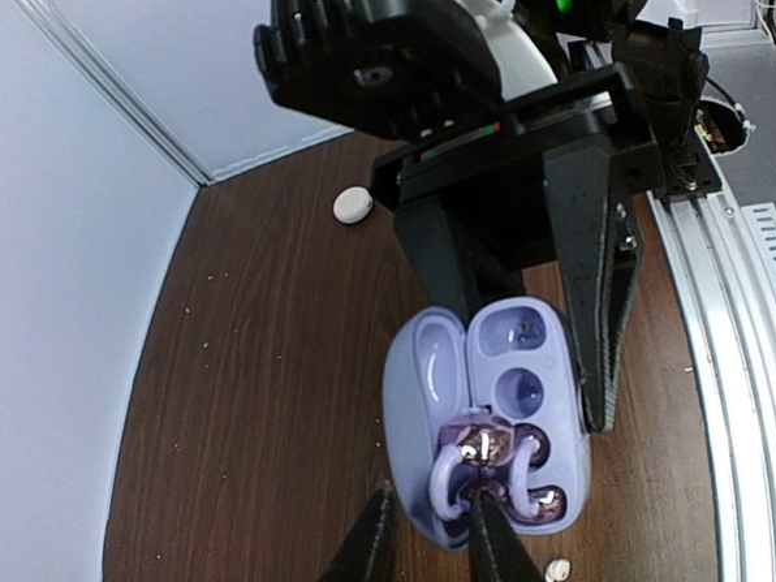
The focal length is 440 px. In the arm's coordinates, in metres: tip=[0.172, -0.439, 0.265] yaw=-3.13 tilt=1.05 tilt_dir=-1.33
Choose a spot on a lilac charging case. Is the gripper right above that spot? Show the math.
Lilac charging case: at (447, 373)
Spot straight below the gripper: (434, 510)
Gap right in the image ≈ 0.003 m
Gap up in the image ≈ 0.035 m
Image right, in the arm's axes = (cos(yaw), sin(yaw)) = (cos(-3.13), sin(-3.13)) = (-1.000, -0.012)
Image up, in the arm's axes = (-sin(yaw), cos(yaw)) = (0.012, -1.000)
Move = gap right × image right + gap up × image up = 0.003 × (-1.000, -0.012) + 0.035 × (0.012, -1.000) = (-0.003, -0.035) m
Target = tip + move = (0.172, -0.439) + (-0.003, -0.035) = (0.169, -0.474) m
Distance to move = √((-0.003)² + (-0.035)²) = 0.035 m
Lined up (within 0.02 m)? 0.035 ≥ 0.02, so no
